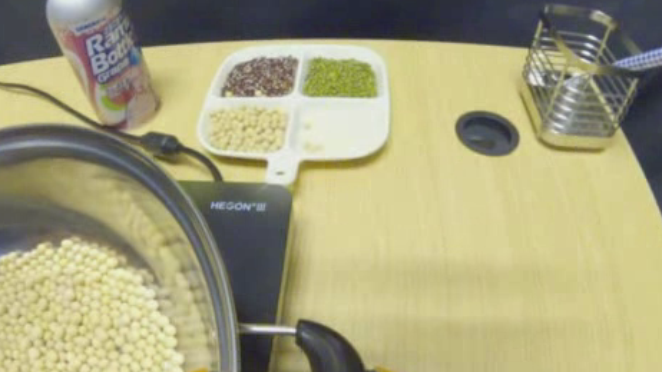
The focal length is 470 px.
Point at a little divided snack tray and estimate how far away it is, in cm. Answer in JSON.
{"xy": [333, 123], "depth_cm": 36.5}
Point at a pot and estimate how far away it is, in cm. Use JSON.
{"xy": [33, 185], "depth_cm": 22.6}
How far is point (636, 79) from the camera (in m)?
0.250
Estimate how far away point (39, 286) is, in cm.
22.8
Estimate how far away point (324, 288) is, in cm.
28.1
